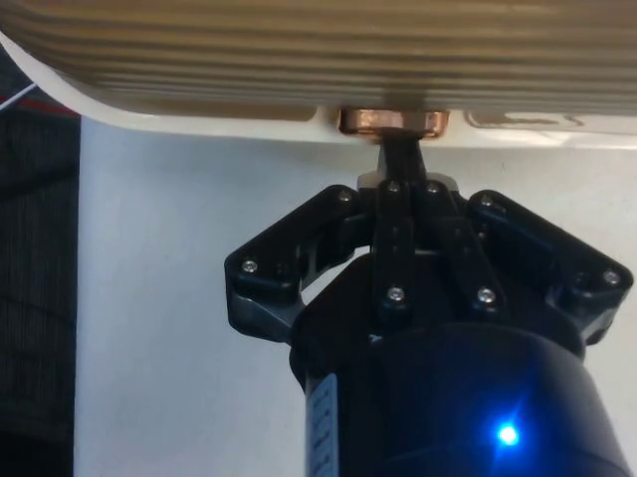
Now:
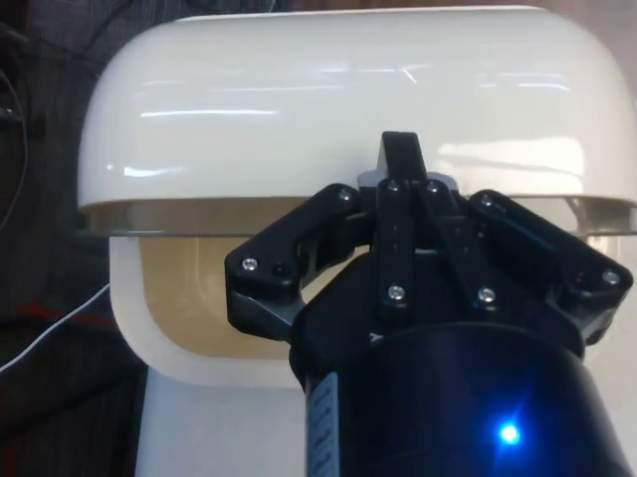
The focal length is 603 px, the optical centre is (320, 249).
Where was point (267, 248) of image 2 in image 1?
moved
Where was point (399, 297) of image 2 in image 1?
moved
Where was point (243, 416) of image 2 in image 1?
[216, 196]
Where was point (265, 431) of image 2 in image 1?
[246, 216]
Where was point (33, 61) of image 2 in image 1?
out of view
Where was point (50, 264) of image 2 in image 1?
out of view
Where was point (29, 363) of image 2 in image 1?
out of view
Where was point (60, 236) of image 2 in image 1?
out of view
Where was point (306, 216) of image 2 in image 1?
moved
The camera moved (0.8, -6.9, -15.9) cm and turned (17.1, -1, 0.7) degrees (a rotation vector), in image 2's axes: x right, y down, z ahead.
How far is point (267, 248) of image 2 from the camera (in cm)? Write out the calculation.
Match in image 1: it moved, so can't triangulate
Depth by eye ≈ 16.9 cm
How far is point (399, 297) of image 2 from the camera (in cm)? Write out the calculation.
Match in image 1: it moved, so can't triangulate
Depth by eye ≈ 14.4 cm
